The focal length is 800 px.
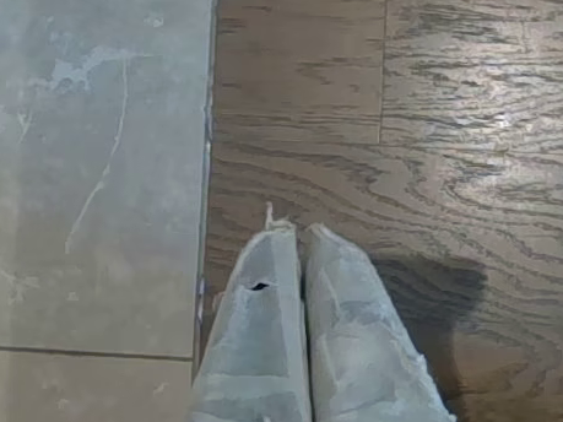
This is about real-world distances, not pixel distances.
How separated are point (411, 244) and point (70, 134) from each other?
0.274 metres

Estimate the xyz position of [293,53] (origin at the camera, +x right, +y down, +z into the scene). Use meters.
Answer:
(0.009, -0.118, 0.619)

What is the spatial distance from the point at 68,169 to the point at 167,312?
5.25 inches

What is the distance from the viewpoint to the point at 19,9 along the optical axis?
613mm

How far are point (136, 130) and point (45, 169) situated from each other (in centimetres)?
7.6

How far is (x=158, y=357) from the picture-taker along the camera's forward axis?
0.591 m

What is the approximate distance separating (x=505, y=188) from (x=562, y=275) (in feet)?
0.259

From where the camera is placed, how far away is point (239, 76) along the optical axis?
61.6cm

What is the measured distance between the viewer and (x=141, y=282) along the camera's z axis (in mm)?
596

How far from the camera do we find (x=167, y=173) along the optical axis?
60.6 cm

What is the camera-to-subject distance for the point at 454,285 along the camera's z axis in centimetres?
60.8

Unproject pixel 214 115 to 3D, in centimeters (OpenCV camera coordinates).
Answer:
(-5.2, -7.1, 61.2)

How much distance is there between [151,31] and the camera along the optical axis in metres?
0.616

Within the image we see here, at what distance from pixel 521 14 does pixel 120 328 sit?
38.7 cm

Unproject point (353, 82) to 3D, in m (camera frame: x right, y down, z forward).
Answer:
(0.055, -0.096, 0.619)

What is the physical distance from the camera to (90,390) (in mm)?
586

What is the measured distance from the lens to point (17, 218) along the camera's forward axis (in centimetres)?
59.6

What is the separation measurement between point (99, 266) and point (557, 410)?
0.366m
